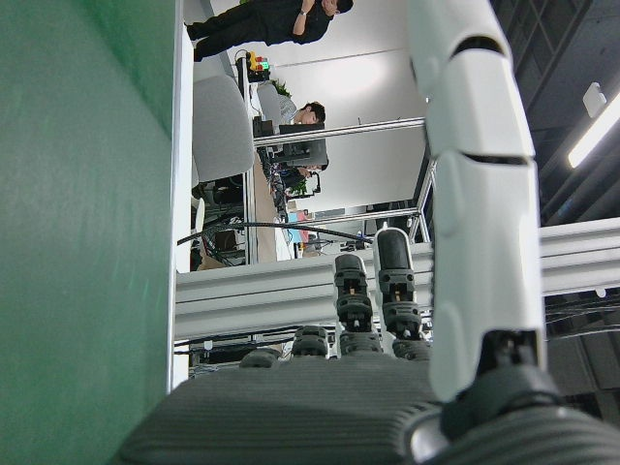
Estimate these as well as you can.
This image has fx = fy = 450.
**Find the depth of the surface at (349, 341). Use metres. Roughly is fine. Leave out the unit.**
0.21

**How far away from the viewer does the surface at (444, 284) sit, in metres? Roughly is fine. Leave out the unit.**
0.08

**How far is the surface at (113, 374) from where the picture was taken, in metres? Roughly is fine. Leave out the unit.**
0.23

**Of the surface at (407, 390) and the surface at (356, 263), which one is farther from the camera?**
surface at (356, 263)

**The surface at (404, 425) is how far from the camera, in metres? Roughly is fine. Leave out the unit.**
0.07

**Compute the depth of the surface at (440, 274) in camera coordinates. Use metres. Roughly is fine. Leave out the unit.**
0.08

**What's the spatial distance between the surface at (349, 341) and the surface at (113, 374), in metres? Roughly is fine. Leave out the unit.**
0.13

